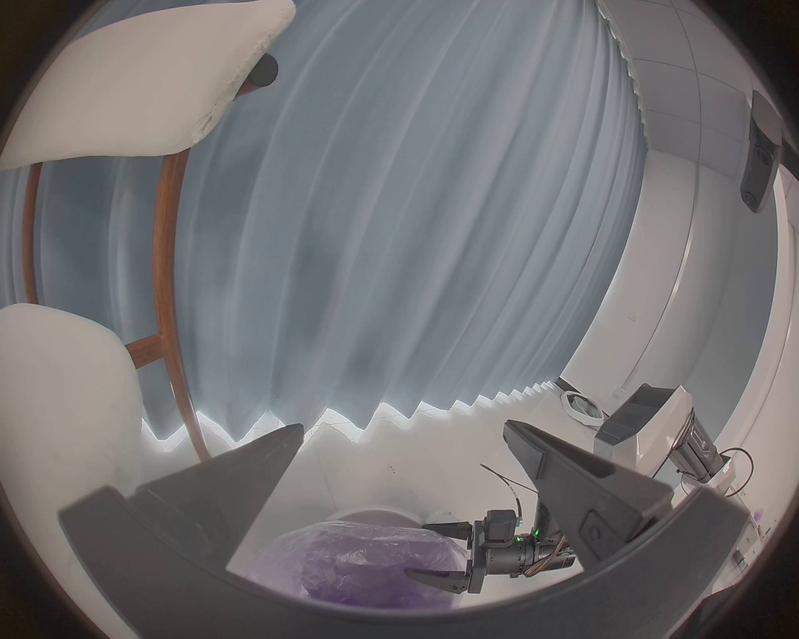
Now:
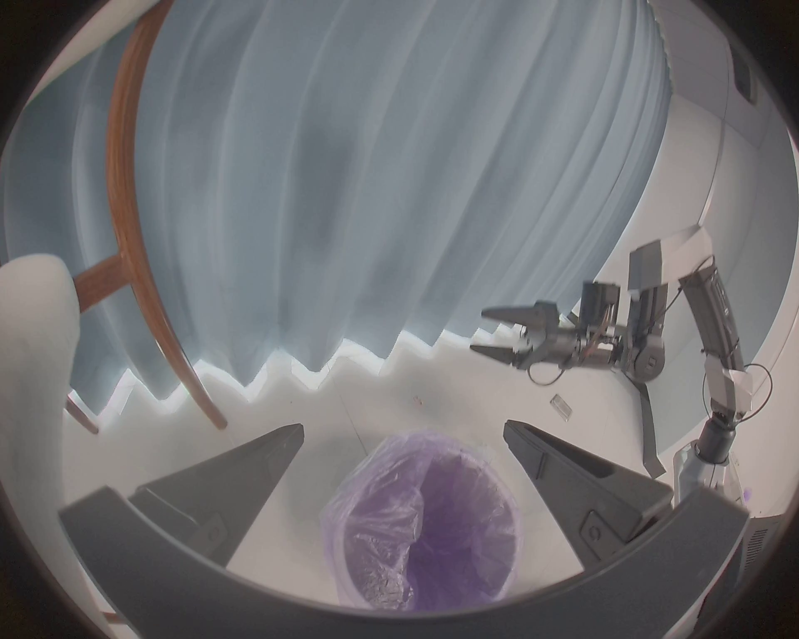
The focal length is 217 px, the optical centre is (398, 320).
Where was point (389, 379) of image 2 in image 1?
[366, 447]
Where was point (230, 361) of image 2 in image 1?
[226, 418]
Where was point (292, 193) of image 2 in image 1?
[291, 291]
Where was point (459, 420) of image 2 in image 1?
[430, 488]
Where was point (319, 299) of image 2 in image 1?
[306, 376]
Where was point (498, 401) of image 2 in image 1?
[471, 471]
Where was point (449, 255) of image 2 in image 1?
[423, 339]
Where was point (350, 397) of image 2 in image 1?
[328, 461]
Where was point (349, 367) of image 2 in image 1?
[330, 434]
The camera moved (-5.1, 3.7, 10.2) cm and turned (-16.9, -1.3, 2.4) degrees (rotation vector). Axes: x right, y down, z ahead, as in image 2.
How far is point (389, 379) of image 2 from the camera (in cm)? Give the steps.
Same point in image 1: (366, 447)
Lens distortion: too large to triangulate
Depth by eye ≈ 66.6 cm
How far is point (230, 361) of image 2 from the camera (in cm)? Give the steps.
Same point in image 1: (226, 418)
Lens distortion: too large to triangulate
Depth by eye ≈ 42.0 cm
